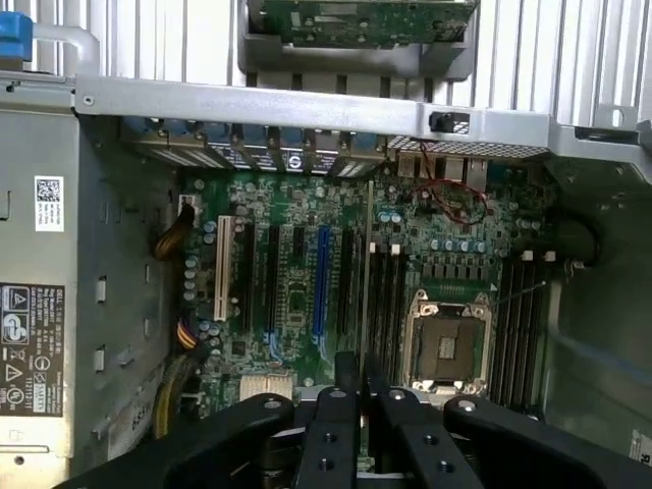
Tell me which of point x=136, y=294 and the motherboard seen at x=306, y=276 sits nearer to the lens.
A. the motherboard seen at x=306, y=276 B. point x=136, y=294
B
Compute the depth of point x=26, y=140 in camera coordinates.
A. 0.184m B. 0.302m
A
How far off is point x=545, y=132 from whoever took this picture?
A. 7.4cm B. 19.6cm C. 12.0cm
B
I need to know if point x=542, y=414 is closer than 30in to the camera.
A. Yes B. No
A
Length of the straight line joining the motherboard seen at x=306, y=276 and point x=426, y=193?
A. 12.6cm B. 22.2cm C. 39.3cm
A
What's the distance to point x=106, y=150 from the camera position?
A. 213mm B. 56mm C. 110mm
A
